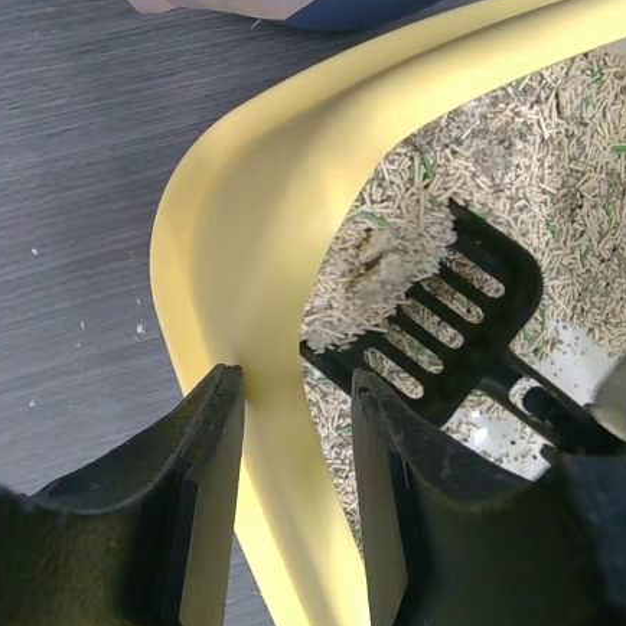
### Going 1 centimeter along the direction the fingers point: short of the yellow litter box at [258, 198] still?
Yes

### How much left-right adjustment before the fingers are lined up with the yellow litter box at [258, 198]? Reply in plain English.
It comes to 0.9 centimeters to the left.

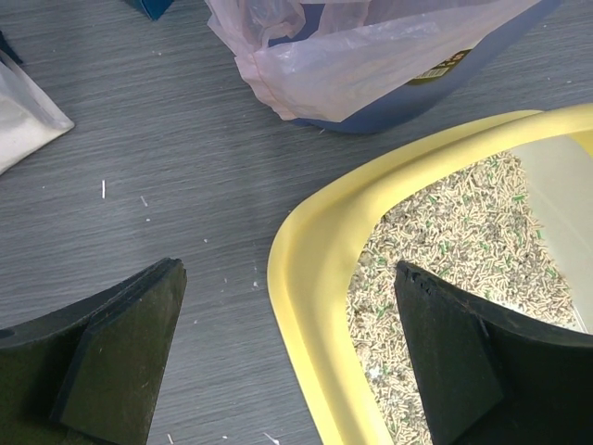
### Going 70 centimeters along the direction the fingers point: short of the small blue box at [153, 13] still?
No

### How much left-right adjustment before the fingers are lined up with the small blue box at [153, 13]? Reply in plain English.
It comes to 13.1 centimeters to the left.

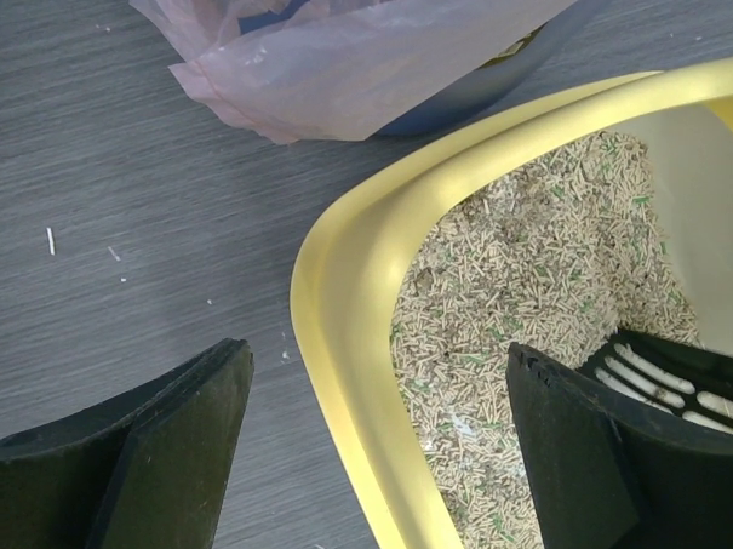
### Going 9 centimeters along the direction the fingers point: short of the yellow litter box at [704, 118] still?
Yes

### How much left-right adjustment before the fingers are lined up with the black slotted scoop at [715, 390]? Reply in plain English.
It comes to 19.5 centimeters to the right.

